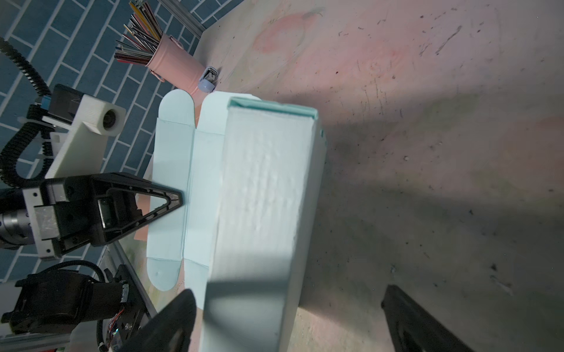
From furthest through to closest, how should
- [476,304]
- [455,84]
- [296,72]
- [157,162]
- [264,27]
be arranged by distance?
[264,27] → [296,72] → [157,162] → [455,84] → [476,304]

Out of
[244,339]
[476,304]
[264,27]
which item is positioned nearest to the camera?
[244,339]

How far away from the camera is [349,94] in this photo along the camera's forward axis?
0.767 ft

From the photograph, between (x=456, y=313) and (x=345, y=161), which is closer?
(x=456, y=313)

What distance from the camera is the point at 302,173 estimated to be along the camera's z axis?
0.255ft

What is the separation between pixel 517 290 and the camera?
4.61 inches

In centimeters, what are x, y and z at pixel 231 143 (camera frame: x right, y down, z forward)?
(-2.3, -1.5, 8.1)

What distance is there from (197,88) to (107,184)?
1.459ft

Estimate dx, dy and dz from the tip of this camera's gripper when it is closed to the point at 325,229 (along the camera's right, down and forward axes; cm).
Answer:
(4.0, -0.7, 10.7)

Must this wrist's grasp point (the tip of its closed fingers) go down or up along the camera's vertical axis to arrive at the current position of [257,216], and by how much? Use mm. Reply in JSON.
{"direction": "up", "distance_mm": 38}

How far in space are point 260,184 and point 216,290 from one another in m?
0.047

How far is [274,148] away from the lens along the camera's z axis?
7.9cm

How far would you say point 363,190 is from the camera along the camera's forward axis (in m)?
0.190

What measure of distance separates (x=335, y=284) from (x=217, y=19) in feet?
2.783

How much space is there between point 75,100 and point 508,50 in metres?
0.372

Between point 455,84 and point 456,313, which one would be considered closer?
point 456,313

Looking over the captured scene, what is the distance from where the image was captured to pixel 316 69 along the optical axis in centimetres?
28.3

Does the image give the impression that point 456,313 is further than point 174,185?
No

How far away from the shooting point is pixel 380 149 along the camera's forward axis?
192mm

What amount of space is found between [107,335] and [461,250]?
61.7 centimetres

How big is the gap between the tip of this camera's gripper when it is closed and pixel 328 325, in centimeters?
10.9

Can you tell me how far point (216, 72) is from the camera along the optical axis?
0.489 meters

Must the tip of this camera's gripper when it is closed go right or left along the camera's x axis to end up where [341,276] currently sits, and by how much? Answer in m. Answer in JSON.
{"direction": "right", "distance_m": 0.050}

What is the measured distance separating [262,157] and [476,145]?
16.8 centimetres

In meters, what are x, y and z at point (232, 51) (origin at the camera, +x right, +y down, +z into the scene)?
(-0.134, -0.304, 0.487)

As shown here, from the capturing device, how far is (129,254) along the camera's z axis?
0.504 meters

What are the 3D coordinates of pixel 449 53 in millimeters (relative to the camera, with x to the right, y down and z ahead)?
(147, -111, 180)
